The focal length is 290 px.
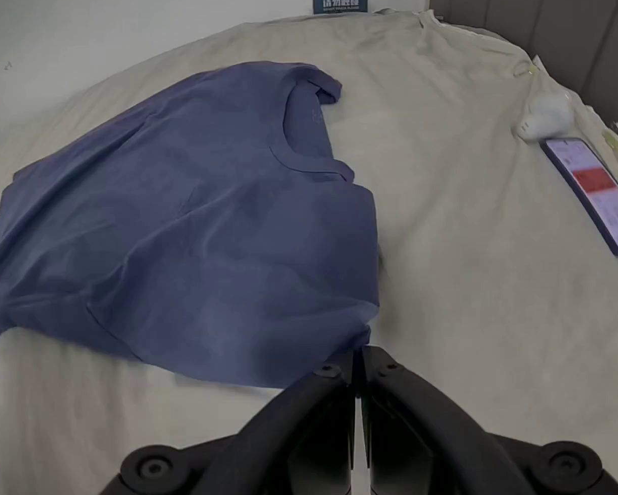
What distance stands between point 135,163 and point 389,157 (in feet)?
0.914

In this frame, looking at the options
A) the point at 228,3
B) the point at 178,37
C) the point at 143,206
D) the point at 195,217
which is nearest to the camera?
the point at 195,217

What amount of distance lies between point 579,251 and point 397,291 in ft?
0.564

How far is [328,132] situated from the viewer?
28.5cm

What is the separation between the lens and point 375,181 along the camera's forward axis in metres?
0.237

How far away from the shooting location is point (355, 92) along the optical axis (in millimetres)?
328

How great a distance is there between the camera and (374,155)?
25.5 cm

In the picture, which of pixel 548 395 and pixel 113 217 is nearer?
pixel 548 395

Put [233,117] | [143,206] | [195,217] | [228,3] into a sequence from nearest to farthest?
[195,217] → [143,206] → [233,117] → [228,3]

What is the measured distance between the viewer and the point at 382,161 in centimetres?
24.9

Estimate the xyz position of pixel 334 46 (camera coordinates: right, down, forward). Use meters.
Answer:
(0.032, -0.370, 0.443)

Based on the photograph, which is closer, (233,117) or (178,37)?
(233,117)

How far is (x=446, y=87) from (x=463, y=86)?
2.7 centimetres

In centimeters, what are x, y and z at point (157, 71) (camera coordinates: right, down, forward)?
(-37.5, -39.2, 53.3)

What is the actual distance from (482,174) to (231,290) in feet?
0.766

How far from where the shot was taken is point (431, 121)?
0.275 meters

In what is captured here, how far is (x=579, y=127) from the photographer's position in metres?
0.231

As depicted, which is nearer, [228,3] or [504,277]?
[504,277]

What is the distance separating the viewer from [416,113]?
0.286m

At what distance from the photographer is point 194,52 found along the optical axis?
1.873 ft

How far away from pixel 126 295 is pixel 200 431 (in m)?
0.110

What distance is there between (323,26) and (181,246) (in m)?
0.635

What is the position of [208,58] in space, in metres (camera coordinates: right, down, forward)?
(-0.237, -0.394, 0.511)
